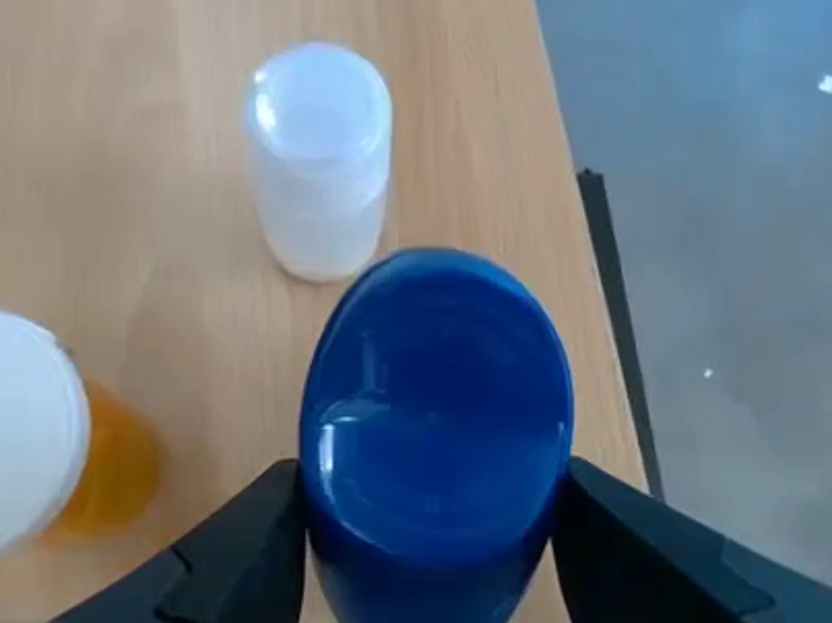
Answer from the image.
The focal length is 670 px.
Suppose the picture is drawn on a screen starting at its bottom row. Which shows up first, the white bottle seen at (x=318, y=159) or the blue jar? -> the blue jar
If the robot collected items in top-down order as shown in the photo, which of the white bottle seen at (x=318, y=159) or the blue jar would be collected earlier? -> the white bottle
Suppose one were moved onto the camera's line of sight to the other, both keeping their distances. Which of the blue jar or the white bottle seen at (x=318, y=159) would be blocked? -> the white bottle
